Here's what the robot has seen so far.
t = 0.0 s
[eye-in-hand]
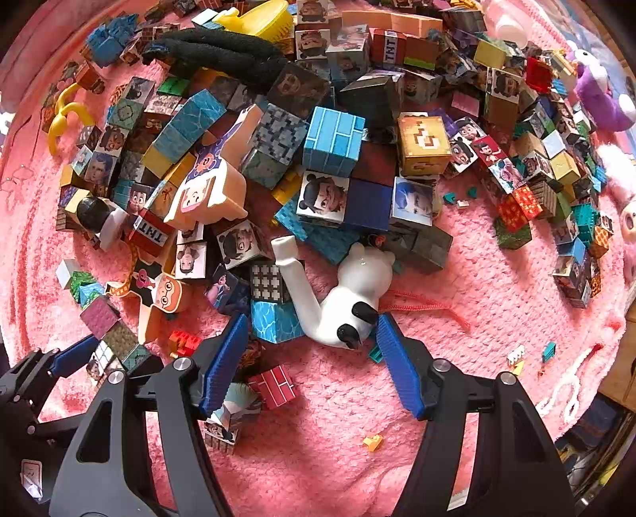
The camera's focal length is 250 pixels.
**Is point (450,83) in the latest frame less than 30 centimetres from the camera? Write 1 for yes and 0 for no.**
1

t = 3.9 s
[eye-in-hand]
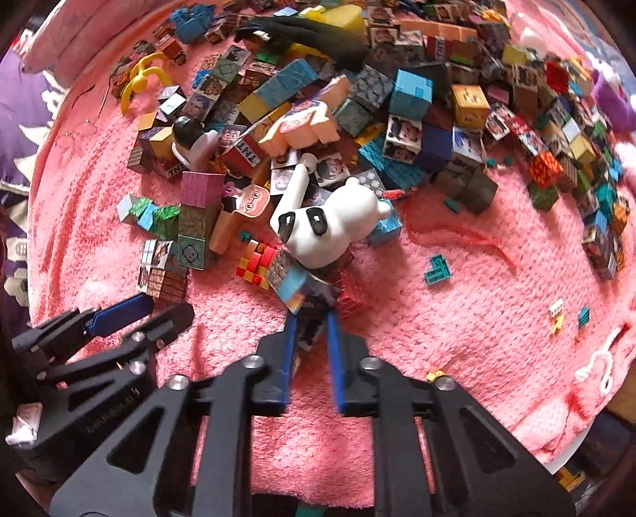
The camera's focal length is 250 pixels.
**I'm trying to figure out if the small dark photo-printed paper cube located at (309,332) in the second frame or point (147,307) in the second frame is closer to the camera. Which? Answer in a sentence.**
Pretty sure it's the small dark photo-printed paper cube located at (309,332) in the second frame.

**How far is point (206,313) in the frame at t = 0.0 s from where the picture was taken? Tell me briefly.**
Estimated at 13.7 centimetres.

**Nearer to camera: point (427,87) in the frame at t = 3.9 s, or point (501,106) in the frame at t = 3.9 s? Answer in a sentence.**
I'd say point (427,87) in the frame at t = 3.9 s.

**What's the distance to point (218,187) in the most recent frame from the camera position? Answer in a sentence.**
I'd estimate 14.2 centimetres.

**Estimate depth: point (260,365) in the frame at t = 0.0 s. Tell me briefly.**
Maybe 12.7 centimetres.

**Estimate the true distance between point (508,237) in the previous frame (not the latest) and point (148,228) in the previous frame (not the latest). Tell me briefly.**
Straight line: 22.1 centimetres.

